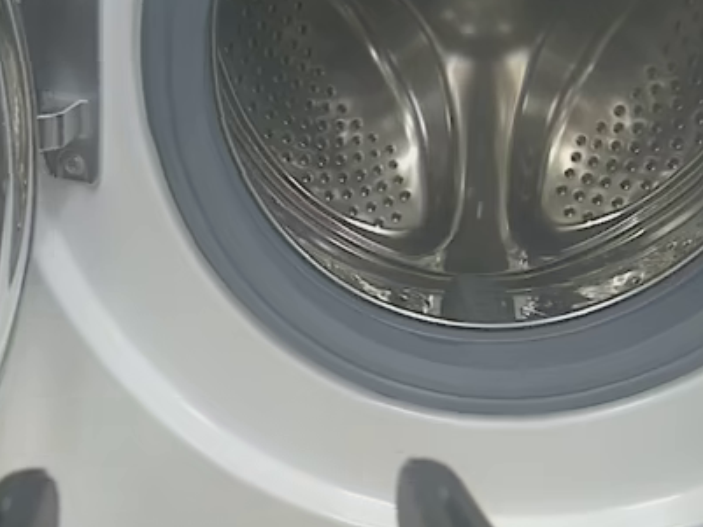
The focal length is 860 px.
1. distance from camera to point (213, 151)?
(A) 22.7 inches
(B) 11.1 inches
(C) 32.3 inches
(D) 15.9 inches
(D)
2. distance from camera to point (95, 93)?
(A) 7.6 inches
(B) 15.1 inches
(B)
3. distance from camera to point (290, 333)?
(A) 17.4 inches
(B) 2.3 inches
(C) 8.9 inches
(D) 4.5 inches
(A)
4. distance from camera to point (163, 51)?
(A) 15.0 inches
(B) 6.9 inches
(A)
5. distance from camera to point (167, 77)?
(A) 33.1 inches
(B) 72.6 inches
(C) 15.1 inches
(C)
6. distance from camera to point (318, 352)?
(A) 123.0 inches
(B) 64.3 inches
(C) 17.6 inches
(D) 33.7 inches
(C)
